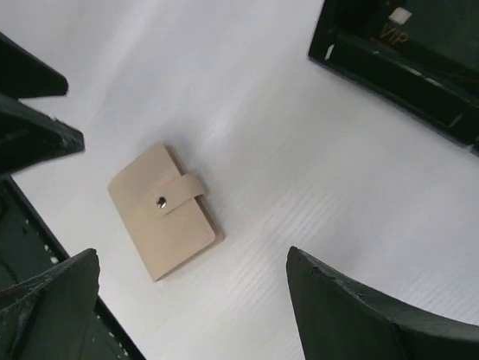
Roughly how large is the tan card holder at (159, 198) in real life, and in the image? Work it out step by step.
Real span: about 10.6 cm
Edges: (139, 157), (191, 258)
Span in pixels = sqrt((191 - 139)^2 + (258 - 157)^2) = 114 px
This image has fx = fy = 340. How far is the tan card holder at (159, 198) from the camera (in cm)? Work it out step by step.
Depth = focal length * real span / span in pixels = 340 * 10.6 / 114 = 31.6 cm
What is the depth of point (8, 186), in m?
0.409
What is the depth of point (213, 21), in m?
0.307
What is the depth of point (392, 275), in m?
0.235
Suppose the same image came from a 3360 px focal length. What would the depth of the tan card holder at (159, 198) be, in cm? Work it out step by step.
Depth = focal length * real span / span in pixels = 3360 * 10.6 / 114 = 312.4 cm
